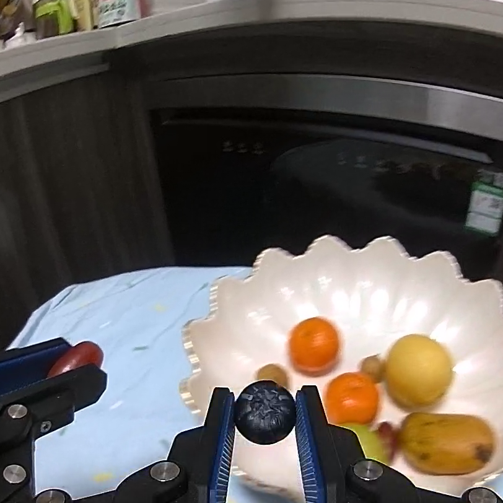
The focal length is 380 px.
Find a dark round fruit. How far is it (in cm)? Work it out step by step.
Location: (266, 412)
Opposite edges: (265, 380), (265, 445)
Apparent size = 445 − 380 = 65 px
Real size ≈ 2.1 cm
Depth = focal length × real size / apparent size = 380 × 2.1 / 65 = 12.3 cm
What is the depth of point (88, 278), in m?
0.662
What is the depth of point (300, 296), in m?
0.373
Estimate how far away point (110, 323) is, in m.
0.398
